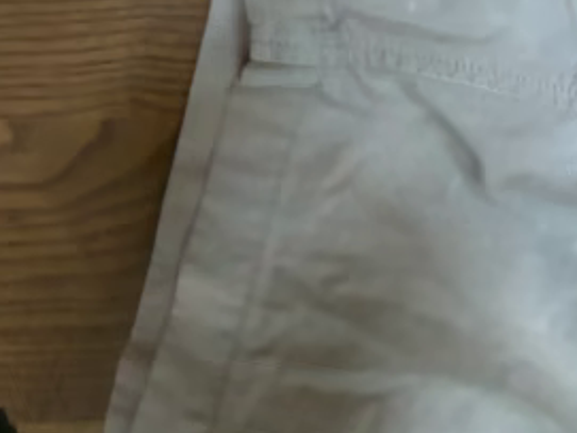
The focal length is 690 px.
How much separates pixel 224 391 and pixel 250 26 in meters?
0.141

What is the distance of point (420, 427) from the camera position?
0.886 feet

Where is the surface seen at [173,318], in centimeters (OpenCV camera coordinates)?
(-4.4, 4.0, 27.8)

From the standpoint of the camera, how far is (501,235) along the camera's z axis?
0.256 metres

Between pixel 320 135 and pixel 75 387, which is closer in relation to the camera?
pixel 320 135

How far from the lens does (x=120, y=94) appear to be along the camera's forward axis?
0.264m

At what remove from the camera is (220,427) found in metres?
0.281

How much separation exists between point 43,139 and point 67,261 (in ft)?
0.156

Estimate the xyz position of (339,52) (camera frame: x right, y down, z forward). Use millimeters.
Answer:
(19, -60, 253)

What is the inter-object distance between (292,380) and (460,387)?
6.6 cm

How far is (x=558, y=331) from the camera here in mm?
260

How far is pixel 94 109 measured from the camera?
0.266 meters

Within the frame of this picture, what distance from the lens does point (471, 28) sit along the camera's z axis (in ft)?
0.807

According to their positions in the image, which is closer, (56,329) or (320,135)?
(320,135)

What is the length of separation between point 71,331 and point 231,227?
0.255ft

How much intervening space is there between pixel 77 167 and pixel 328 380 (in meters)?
0.127

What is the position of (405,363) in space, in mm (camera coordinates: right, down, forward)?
(46, 57, 270)

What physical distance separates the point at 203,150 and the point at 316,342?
0.282ft

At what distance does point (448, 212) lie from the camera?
257 millimetres

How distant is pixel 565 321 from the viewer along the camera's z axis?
25.9 centimetres

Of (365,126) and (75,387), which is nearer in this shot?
(365,126)
